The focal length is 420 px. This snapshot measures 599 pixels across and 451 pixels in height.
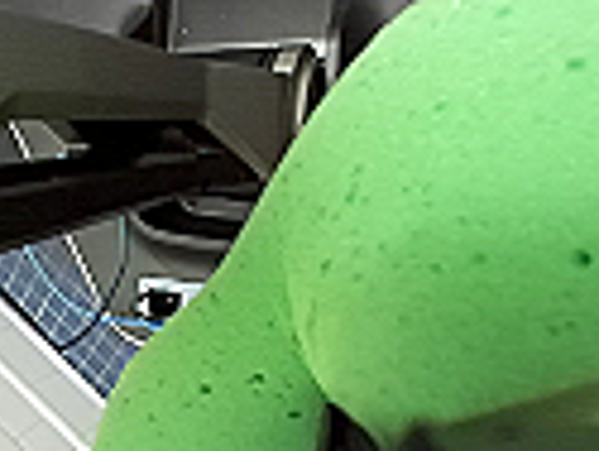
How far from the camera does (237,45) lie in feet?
1.39

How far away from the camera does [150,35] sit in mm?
419

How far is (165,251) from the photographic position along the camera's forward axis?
0.44 m

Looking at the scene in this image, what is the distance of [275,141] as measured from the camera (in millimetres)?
288

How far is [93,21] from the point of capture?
429 mm

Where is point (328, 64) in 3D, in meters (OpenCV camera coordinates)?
(0.023, -0.129, 0.337)

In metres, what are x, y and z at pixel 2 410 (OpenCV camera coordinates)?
(-0.635, 0.395, 0.871)

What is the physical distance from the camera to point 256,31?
41.8cm

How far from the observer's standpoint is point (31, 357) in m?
0.97

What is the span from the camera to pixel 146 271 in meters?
0.45

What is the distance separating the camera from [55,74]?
0.13m

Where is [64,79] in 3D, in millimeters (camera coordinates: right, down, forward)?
(-77, -48, 136)

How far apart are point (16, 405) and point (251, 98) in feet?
3.23
